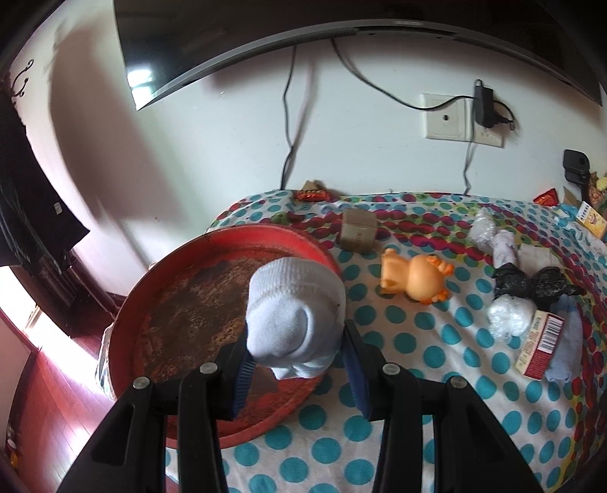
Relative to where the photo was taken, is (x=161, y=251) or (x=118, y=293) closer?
(x=161, y=251)

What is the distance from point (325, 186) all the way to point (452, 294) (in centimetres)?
33.2

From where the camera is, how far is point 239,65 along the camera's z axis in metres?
0.314

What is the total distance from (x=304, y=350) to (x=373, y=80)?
1.380ft

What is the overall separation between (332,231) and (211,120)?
1.152ft

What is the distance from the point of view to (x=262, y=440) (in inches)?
6.43

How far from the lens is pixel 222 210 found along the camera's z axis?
0.573 m

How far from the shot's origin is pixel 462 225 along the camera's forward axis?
31.9 centimetres

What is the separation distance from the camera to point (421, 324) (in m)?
0.218

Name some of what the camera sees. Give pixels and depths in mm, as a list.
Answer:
- orange toy [415,278]: 220 mm
- rolled white sock [296,310]: 89 mm
- round red tray [182,322]: 289 mm
- red wrapper [311,195]: 455 mm
- small brown box [356,236]: 299 mm

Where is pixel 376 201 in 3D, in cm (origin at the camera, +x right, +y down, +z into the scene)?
(14.7, -11.5, 41.9)

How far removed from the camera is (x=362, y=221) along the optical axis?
298 millimetres

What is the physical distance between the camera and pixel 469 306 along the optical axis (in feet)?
0.704

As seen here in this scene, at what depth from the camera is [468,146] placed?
31.7cm

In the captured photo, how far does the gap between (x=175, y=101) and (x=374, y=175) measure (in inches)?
18.58

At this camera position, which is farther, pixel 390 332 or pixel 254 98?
pixel 254 98

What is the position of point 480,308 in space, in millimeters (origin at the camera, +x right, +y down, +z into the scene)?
(212, 54, 208)

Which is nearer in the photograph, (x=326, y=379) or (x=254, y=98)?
(x=326, y=379)
